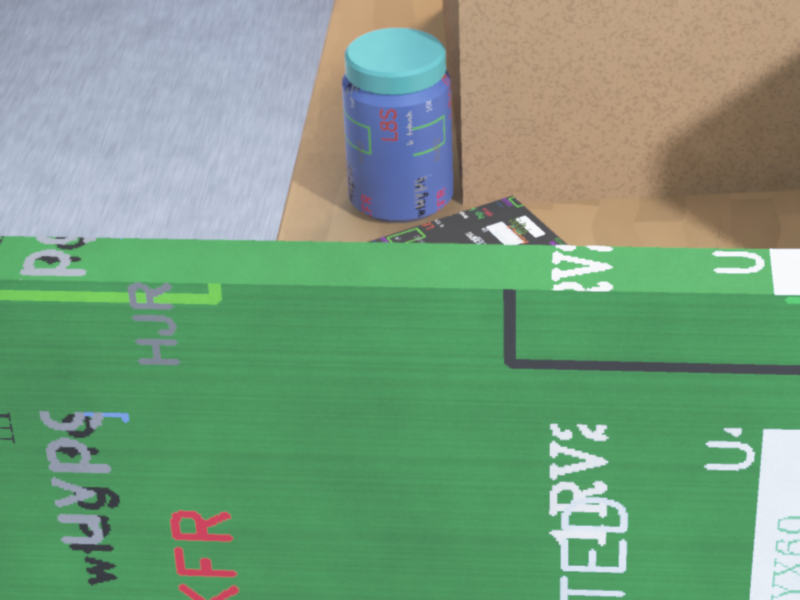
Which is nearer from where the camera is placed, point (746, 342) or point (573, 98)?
point (746, 342)

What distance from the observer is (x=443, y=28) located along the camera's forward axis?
1438 millimetres

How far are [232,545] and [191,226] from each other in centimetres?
193.1

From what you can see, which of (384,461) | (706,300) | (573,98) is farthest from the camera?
(573,98)

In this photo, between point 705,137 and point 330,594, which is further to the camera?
point 705,137

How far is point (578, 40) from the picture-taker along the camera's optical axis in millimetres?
1188

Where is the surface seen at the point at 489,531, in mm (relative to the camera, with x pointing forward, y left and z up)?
(561, -24, -62)

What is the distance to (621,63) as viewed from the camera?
119.7cm

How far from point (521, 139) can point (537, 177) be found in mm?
28

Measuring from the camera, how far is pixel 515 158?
1232mm

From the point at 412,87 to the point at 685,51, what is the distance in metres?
0.159

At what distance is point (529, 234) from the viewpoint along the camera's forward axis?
110.0cm

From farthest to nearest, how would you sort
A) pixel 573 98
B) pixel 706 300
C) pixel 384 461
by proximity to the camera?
pixel 573 98 → pixel 384 461 → pixel 706 300

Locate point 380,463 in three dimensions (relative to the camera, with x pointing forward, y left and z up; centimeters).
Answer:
(55.0, 0.5, -4.3)

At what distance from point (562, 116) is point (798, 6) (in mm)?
149

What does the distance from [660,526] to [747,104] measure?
697 mm

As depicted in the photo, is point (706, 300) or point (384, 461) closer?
point (706, 300)

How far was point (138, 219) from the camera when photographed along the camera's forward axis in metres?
2.503

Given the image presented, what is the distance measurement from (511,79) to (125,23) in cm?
180.2

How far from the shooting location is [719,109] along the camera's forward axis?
3.992 feet

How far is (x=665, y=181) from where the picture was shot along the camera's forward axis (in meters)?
1.244

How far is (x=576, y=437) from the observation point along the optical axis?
1.770 feet

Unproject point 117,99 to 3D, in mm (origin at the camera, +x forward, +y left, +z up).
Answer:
(2747, 374, 265)
